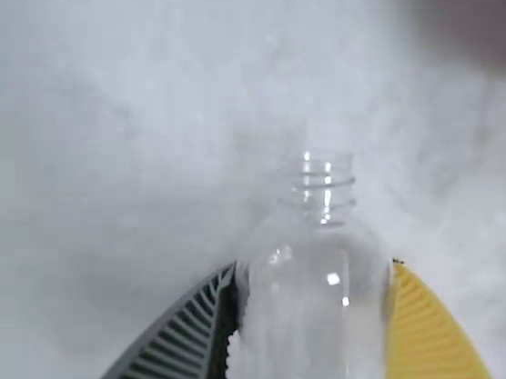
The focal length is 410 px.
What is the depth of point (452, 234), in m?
0.127
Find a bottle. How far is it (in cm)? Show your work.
Position in the image: (314, 267)
Opposite edges: (239, 291), (386, 291)
Size in pixels = 386 − 239 = 147 px
Physical size ≈ 4.4 cm
Depth = focal length × physical size / size in pixels = 410 × 4.4 / 147 = 12.3 cm
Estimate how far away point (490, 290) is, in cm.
13.2
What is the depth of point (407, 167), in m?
0.122
